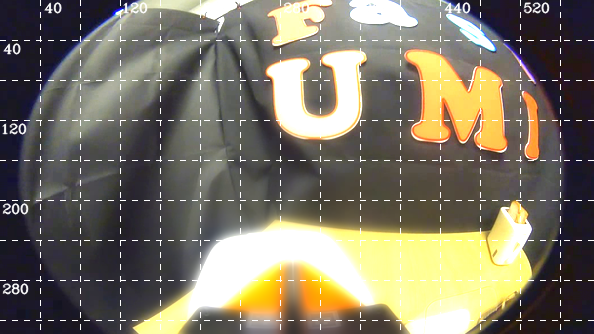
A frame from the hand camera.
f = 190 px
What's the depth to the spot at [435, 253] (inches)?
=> About 16.1 inches
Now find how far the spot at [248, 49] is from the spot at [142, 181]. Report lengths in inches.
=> About 29.1 inches
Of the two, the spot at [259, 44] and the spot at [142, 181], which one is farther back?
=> The spot at [259, 44]
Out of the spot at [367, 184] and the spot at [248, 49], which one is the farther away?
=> The spot at [248, 49]
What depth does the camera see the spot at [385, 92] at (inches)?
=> About 16.6 inches
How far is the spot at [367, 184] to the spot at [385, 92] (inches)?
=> About 12.5 inches
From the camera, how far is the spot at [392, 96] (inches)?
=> About 16.4 inches
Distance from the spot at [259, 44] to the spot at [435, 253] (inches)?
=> About 43.3 inches
